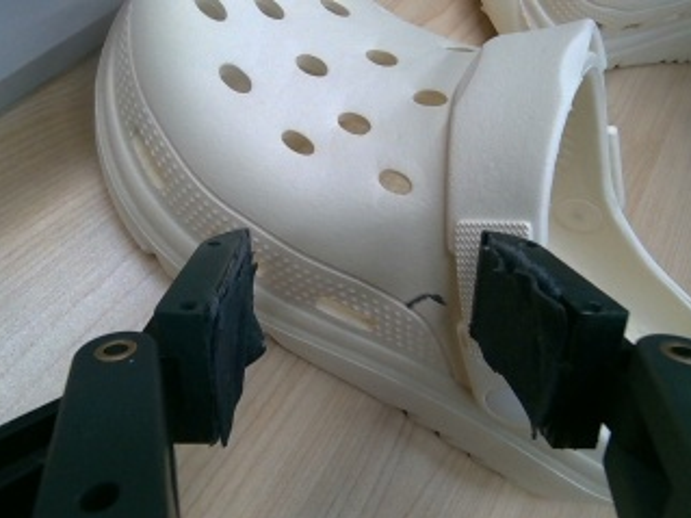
Roughly how far is the spot at x=384, y=473 from the spot at x=5, y=94 in the actual scene? Answer: 18.8 cm.
I need to know if the spot at x=146, y=308 is closer than 30 cm to the camera. Yes or no? Answer: Yes.
is the camera less than 20 cm away from the spot at x=243, y=293
Yes or no? Answer: Yes.
Between the spot at x=40, y=449 and the spot at x=239, y=254, which is at greater depth? Answer: The spot at x=239, y=254.
